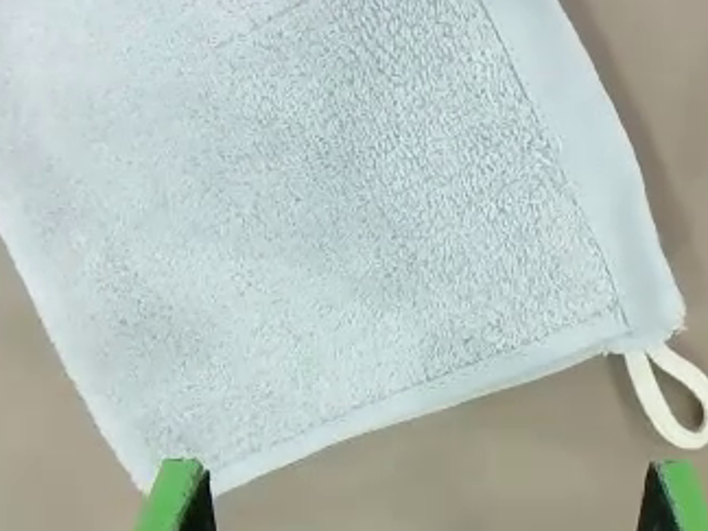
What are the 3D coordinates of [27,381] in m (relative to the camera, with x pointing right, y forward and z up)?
(-0.112, 0.253, -0.039)

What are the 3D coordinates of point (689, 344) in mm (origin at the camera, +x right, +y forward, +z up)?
(92, 204, -22)

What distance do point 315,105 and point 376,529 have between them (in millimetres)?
131

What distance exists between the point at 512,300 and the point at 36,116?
150mm

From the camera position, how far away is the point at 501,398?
0.721 feet

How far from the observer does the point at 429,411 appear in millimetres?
225

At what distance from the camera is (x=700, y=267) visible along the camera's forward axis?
19.8 cm

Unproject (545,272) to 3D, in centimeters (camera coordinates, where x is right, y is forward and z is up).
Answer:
(5.0, 20.6, -0.2)

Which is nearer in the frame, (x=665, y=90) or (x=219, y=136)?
(x=665, y=90)

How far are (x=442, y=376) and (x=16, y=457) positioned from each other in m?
0.159

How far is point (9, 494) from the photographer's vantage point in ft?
0.891

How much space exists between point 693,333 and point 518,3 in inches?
3.96

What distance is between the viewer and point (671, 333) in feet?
0.667

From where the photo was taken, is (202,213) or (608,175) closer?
(608,175)

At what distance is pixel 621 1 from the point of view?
18.3cm

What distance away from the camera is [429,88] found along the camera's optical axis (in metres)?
0.199

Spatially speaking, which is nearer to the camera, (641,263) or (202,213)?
(641,263)

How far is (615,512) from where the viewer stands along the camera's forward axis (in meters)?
0.223

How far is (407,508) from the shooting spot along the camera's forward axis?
237 mm

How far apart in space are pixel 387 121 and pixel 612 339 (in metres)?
0.085

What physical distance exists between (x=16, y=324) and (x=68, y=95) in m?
0.079
